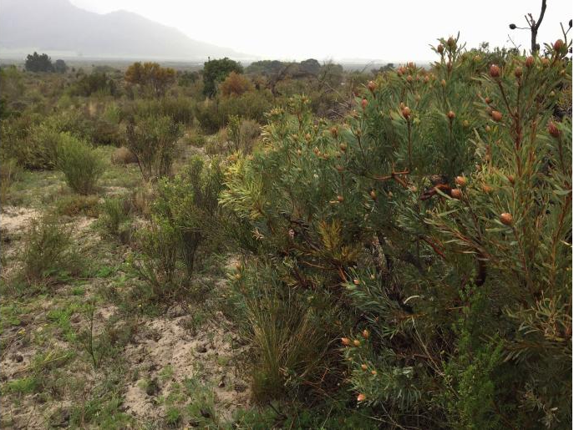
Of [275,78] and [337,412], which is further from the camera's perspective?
[275,78]

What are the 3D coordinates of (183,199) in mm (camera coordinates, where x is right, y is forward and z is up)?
(-981, 3995, 142)

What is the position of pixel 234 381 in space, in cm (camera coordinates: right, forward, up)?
(-35, 277, -109)

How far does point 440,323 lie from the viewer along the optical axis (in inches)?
69.9

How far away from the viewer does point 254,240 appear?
123 inches

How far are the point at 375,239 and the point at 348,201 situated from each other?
538mm

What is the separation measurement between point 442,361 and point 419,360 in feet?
1.30

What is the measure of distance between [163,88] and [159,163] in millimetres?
15389

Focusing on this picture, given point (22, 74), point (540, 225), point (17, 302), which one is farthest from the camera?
point (22, 74)

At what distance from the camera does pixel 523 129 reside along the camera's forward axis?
1.21m

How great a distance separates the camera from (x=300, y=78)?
22.2 meters

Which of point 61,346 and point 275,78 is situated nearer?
point 61,346

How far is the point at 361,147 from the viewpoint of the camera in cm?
191

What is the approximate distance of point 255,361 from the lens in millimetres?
2732

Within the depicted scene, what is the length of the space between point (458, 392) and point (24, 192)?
23.2 feet

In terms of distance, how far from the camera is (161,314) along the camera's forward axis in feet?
11.8

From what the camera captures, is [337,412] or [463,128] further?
[337,412]

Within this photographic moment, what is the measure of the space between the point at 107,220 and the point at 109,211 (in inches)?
6.6

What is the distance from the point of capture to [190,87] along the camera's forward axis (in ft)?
68.9

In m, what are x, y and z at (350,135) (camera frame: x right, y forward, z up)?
(0.29, 1.92, 0.36)

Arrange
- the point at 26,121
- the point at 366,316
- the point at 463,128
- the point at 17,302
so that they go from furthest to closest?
1. the point at 26,121
2. the point at 17,302
3. the point at 366,316
4. the point at 463,128

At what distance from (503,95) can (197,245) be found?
3.40m

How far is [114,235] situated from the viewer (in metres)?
5.05
